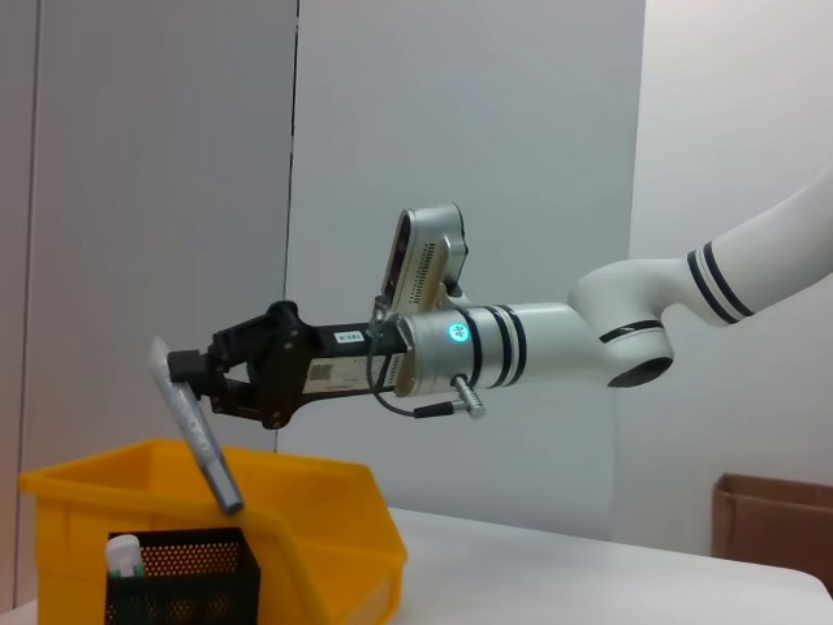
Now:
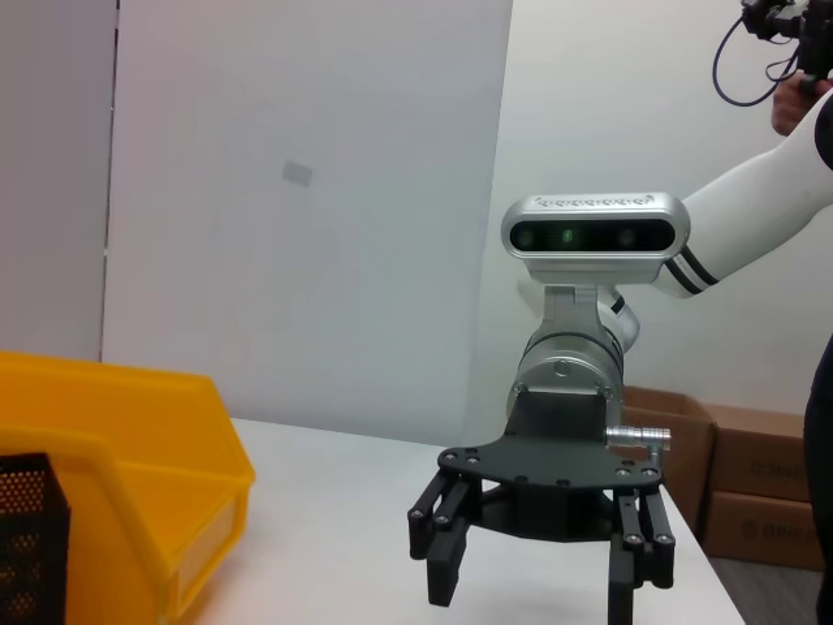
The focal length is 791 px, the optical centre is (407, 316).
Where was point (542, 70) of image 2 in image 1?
[691, 159]
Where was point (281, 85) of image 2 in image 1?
[429, 205]
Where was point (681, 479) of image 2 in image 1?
out of view
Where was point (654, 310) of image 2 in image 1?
[832, 398]
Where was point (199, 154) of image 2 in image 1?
[360, 268]
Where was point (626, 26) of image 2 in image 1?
[778, 110]
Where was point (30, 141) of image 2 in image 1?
[224, 267]
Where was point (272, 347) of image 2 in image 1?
[425, 439]
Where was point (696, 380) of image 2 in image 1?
out of view
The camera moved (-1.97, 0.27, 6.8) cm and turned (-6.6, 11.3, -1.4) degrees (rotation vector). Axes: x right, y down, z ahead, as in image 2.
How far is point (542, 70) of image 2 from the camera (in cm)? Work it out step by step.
In image 1: (691, 159)
Lens distortion: small
Corrected for the turn = (691, 159) rotated by (6.6, -11.3, 1.4) degrees = (535, 77)
Shift in x = 535 − 542 = -7 px, too small to triangulate
Estimated depth ≈ 262.3 cm
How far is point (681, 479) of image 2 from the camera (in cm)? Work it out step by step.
In image 1: out of view, so can't triangulate
Estimated depth ≈ 252.2 cm
